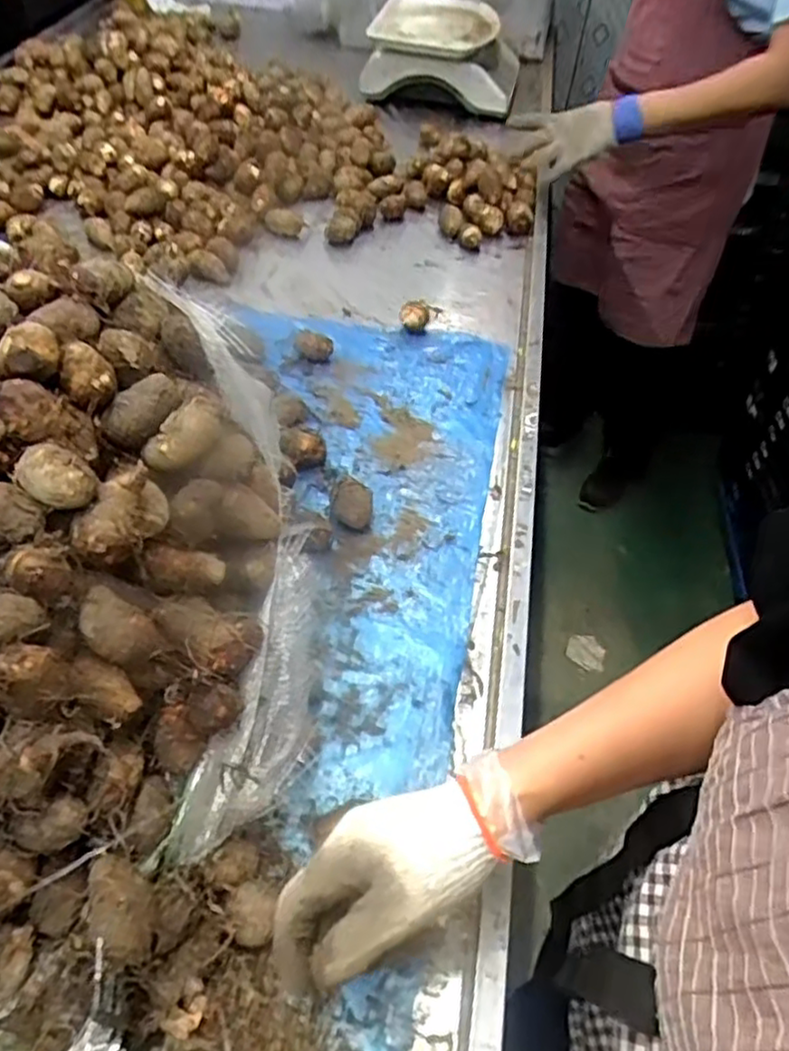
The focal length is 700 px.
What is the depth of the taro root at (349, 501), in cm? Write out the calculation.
Opposite edges: (351, 477), (351, 532)
Real size ≈ 5.5 cm
Size in the image = 532 - 477 = 55 px
Depth = focal length × real size / size in the image = 700 × 5.5 / 55 = 70.0 cm
